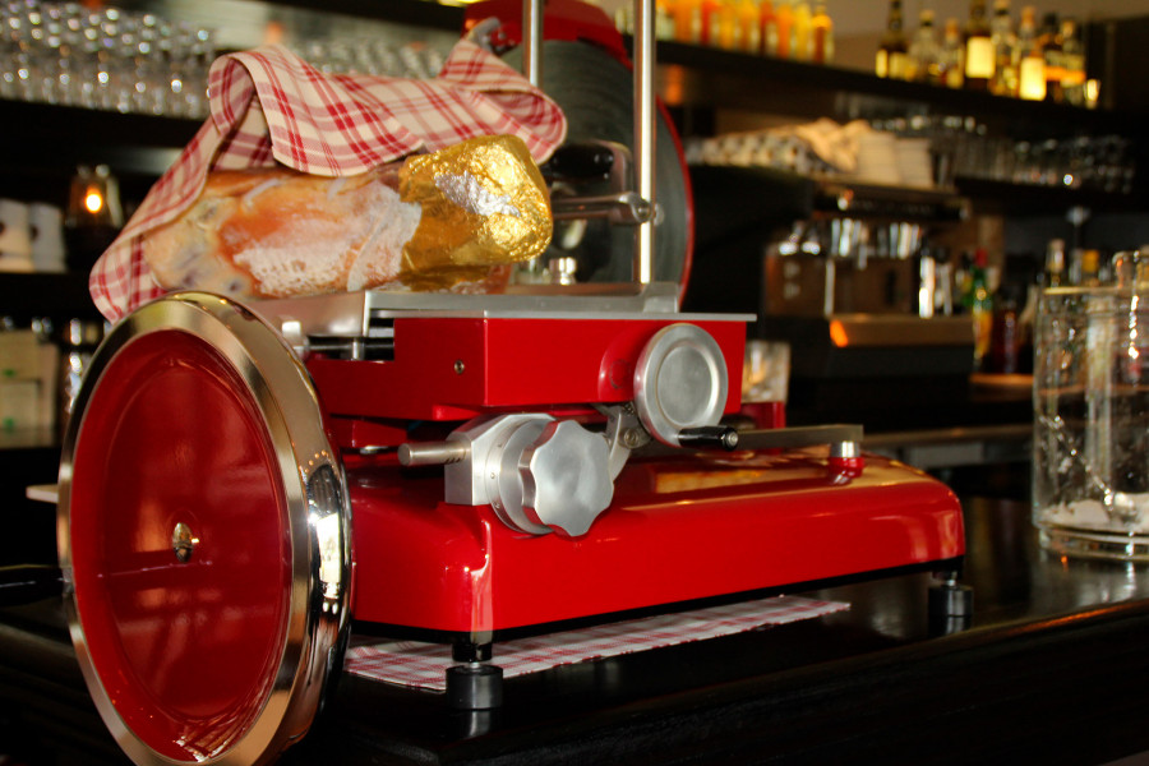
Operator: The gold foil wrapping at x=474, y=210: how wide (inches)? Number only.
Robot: 4.7
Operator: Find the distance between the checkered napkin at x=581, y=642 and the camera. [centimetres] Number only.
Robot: 139.8
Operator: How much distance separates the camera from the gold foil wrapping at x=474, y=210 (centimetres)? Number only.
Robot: 134.6
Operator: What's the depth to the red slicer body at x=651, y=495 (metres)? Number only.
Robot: 1.378
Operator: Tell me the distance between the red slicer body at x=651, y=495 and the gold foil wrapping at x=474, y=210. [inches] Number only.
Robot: 9.0
